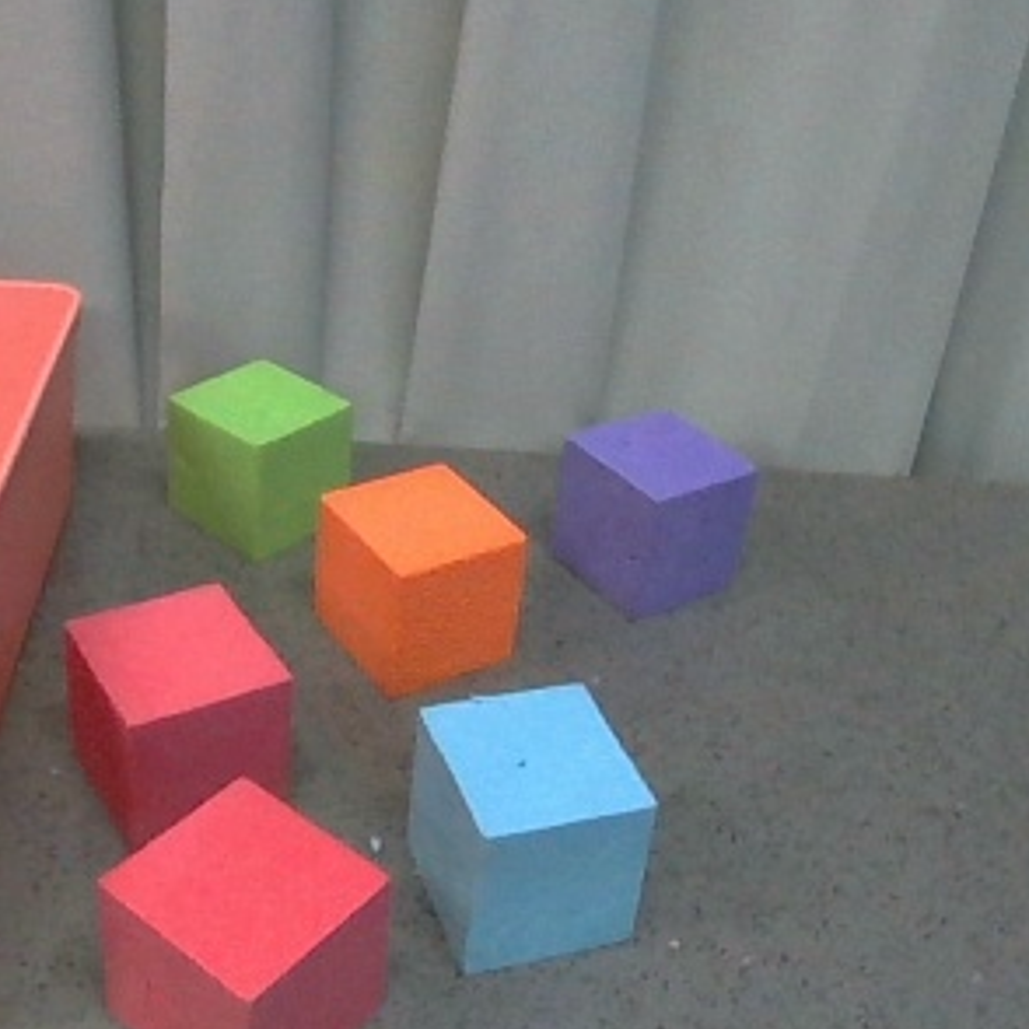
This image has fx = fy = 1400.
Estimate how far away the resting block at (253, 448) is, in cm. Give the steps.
Real size ~ 8.1 cm
Opposite edges: (203, 528), (299, 377)
Apparent size = sqrt((299 - 203)**2 + (528 - 377)**2) = 179 px
Depth = focal length * real size / apparent size = 1400 * 8.1 / 179 = 63.4 cm
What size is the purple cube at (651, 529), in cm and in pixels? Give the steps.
Real size ~ 9.2 cm
Opposite edges: (642, 615), (665, 413)
Apparent size = sqrt((665 - 642)**2 + (615 - 413)**2) = 203 px
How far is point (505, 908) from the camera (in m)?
0.423
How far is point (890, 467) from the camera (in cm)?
73.1
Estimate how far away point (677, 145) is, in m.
0.651
